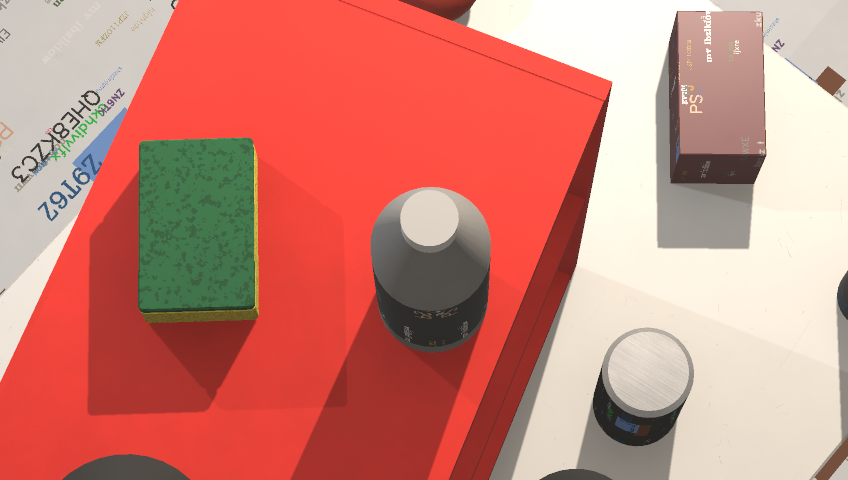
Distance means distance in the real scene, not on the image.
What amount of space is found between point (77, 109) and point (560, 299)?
3.022 ft

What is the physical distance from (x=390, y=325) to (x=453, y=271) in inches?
4.63

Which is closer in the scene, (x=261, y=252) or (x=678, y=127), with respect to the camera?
(x=261, y=252)

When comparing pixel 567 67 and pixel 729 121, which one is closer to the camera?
pixel 567 67

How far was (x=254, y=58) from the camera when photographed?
1.37 metres

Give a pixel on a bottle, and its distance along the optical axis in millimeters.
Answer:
(431, 268), 1187 millimeters

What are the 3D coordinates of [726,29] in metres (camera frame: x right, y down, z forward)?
(0.232, -0.162, 1.746)

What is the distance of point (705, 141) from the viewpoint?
5.648 ft

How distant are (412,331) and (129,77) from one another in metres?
1.31

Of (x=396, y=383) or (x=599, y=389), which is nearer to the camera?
(x=396, y=383)

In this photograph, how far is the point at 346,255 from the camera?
52.62 inches

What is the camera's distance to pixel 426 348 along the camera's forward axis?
51.63 inches

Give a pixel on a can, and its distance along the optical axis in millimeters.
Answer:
[642, 386], 1625 millimeters

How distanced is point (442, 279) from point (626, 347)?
462mm

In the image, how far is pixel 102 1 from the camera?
8.354ft

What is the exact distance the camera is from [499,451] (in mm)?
1726

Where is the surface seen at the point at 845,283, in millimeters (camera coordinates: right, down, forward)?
(319, 33, 1723)

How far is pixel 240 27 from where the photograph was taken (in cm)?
137.6

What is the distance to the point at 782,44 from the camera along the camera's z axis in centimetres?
252.2
